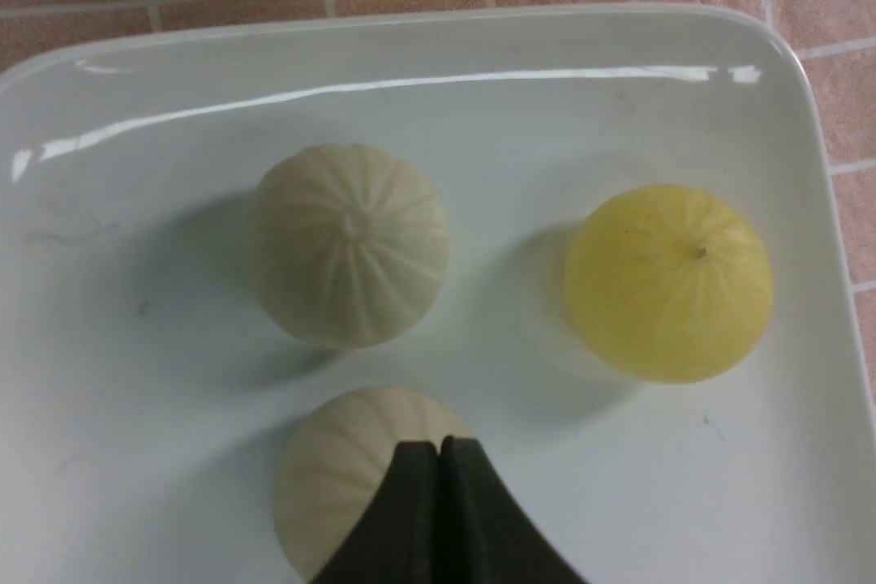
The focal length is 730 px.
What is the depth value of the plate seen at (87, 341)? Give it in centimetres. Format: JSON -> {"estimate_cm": 18.8}
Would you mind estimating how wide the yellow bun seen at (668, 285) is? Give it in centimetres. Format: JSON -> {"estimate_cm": 5.3}
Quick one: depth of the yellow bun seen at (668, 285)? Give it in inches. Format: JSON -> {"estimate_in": 7.1}
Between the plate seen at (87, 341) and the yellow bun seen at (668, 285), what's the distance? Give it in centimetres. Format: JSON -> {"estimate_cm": 14.7}
